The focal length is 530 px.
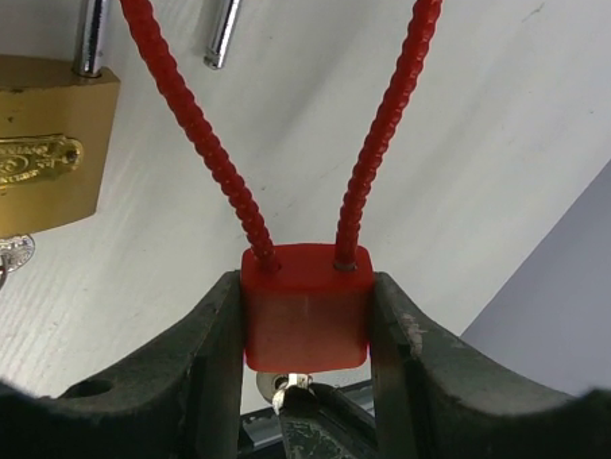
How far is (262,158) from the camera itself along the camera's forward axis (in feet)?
0.689

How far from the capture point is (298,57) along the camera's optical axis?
7.38 inches

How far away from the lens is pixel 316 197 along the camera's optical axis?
9.94 inches

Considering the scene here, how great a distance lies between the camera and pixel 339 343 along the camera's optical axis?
0.138 metres

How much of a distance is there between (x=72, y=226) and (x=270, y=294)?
0.082m

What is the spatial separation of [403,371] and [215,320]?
4.1cm

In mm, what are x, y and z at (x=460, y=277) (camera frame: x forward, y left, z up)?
(489, -145, -45)

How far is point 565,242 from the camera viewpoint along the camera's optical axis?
62.7cm

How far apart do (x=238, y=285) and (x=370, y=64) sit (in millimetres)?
123

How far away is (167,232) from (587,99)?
0.352 metres

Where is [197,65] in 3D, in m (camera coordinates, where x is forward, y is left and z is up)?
(0.163, 0.034, 0.051)

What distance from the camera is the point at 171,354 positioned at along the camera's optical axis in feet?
0.297

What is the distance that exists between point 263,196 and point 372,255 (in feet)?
0.420

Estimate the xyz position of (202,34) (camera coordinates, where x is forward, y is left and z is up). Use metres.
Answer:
(0.157, 0.031, 0.059)

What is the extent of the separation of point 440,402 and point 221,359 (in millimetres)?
47

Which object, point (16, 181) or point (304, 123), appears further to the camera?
point (304, 123)

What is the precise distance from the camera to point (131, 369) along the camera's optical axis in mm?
85

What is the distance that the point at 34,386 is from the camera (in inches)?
8.36

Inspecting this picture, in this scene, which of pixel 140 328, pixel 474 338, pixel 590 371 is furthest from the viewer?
pixel 474 338

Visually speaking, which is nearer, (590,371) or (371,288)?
(371,288)

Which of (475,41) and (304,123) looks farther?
(475,41)

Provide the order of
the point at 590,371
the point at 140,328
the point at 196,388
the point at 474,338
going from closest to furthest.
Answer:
the point at 196,388 → the point at 140,328 → the point at 590,371 → the point at 474,338

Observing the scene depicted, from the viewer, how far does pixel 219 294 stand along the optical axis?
0.125 m
